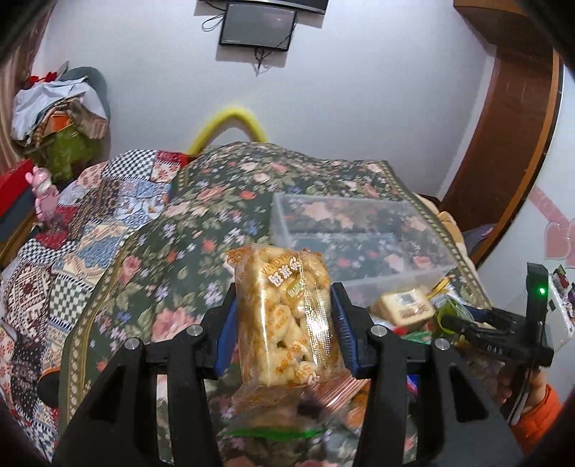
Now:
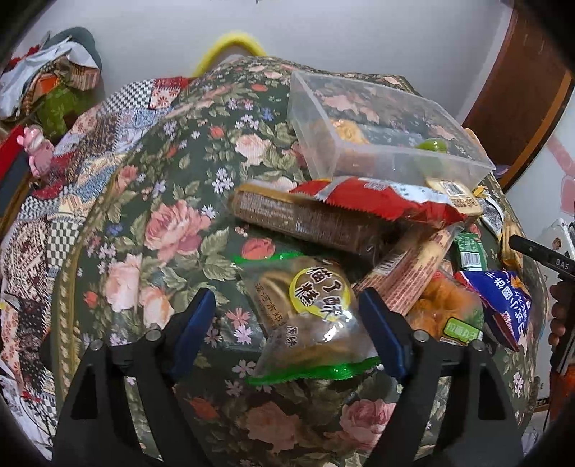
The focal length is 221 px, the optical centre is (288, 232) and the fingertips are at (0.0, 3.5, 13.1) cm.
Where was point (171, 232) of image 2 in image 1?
[173, 333]
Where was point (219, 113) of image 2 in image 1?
[211, 225]
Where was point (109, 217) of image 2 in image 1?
[117, 303]
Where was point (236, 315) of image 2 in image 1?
[222, 399]
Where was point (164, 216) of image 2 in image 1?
[167, 319]
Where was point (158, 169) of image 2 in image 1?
[159, 270]
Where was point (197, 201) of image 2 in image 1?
[193, 310]
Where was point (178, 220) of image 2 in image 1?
[178, 324]
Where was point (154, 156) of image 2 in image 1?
[155, 255]
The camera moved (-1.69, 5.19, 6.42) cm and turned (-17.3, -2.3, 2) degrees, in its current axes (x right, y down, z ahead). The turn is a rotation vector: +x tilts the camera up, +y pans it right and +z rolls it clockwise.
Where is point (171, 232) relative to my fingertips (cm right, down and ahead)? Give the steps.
Same point in image 1: (173, 333)
Lens distortion: too large to triangulate
Depth by eye ≈ 17.6 cm
Right of the camera ≈ -10.3 cm
Down from the camera ≈ 0.0 cm
From the fingertips = (right, down, depth) − fingertips = (-10.3, 0.0, 17.6) − (0.0, 3.5, 13.1) = (-10.3, -3.5, 4.5) cm
Between the fingers? no
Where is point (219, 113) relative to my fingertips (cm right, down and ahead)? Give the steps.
Same point in image 1: (211, 225)
Lens distortion: too large to triangulate
Depth by eye ≈ 25.2 cm
Right of the camera ≈ -9.1 cm
Down from the camera ≈ -15.7 cm
From the fingertips = (right, down, depth) − fingertips = (-9.1, -15.7, 25.2) − (0.0, 3.5, 13.1) = (-9.1, -19.2, 12.1) cm
Between the fingers? no
